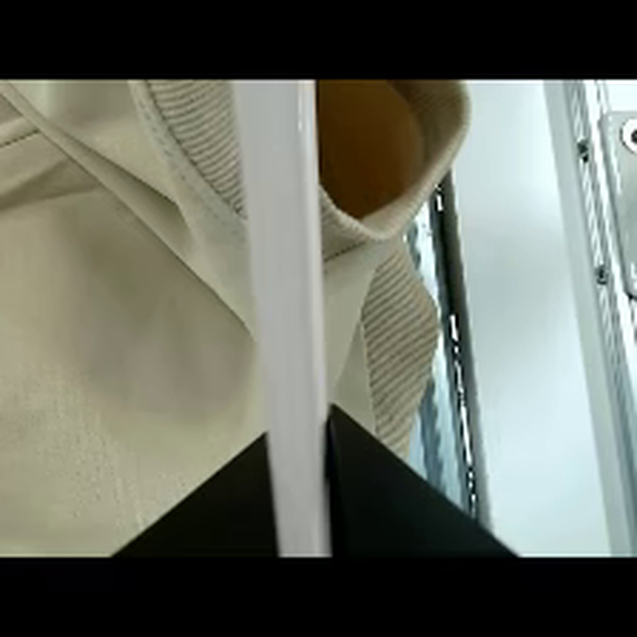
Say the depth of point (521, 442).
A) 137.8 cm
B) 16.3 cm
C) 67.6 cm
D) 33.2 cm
D
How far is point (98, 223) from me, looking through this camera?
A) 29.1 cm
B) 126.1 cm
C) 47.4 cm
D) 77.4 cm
A
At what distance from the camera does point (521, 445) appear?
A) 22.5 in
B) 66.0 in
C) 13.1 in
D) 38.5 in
C
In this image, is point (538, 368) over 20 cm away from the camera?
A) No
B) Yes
B
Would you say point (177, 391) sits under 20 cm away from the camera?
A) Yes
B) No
B
